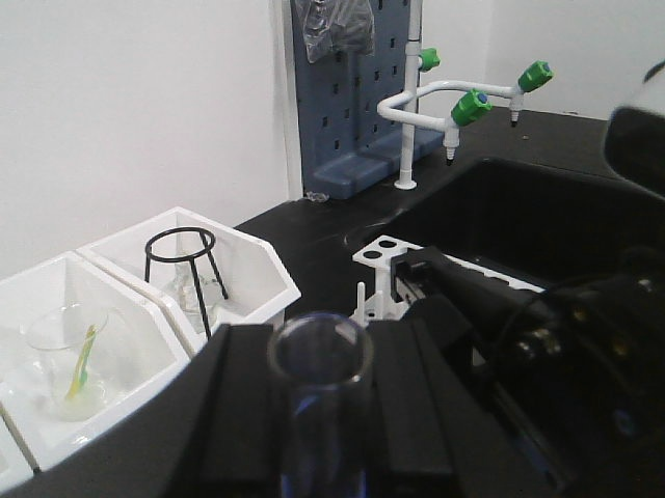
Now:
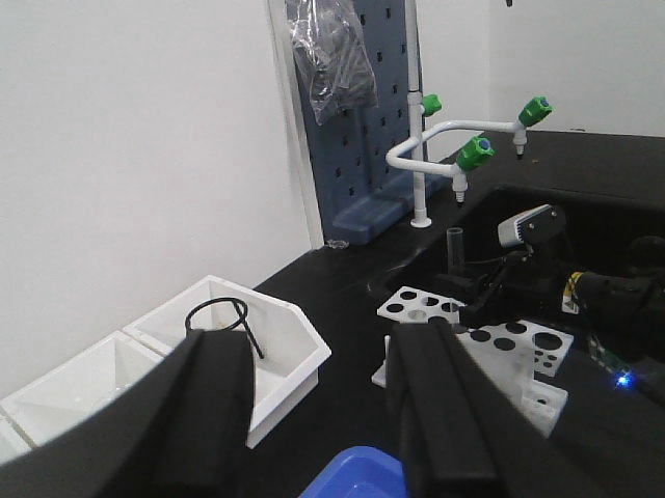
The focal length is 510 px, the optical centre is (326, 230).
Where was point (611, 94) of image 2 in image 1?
[608, 80]
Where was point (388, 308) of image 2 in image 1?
[364, 255]
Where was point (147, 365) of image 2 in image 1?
[99, 287]
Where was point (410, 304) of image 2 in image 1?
[389, 252]
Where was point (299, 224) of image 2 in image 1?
[279, 171]
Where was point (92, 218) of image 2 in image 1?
[53, 125]
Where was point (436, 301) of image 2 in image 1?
[417, 251]
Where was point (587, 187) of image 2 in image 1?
[576, 166]
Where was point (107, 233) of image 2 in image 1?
[68, 145]
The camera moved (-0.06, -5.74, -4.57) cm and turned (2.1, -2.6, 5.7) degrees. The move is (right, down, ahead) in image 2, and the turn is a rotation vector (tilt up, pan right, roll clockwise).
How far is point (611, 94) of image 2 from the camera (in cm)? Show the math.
Same point in image 1: (608, 80)
Lens distortion: small
Without the rotation = (608, 80) rotated by (-2.1, 2.6, -5.7) degrees = (620, 68)
Parallax in y = 68 - 94 = -26 px
Pixels from centre = 68 - 230 = -162 px
Depth = (focal length * move down - pixels from centre * move ahead) / parallax = (510 * (-5.74) - (-162) * (-4.57)) / (-26) = (-2927.4 - 740.34) / (-26) = -3667.74 / (-26) = 141.1 cm
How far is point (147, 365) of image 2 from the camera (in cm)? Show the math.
Same point in image 1: (99, 287)
Lens distortion: small
Without the rotation = (99, 287) rotated by (-2.1, 2.6, -5.7) degrees = (133, 326)
Parallax in y = 326 - 365 = -39 px
Pixels from centre = 326 - 230 = 96 px
Depth = (focal length * move down - pixels from centre * move ahead) / parallax = (510 * (-5.74) - 96 * (-4.57)) / (-39) = (-2927.4 - (-438.72)) / (-39) = -2488.68 / (-39) = 63.8 cm
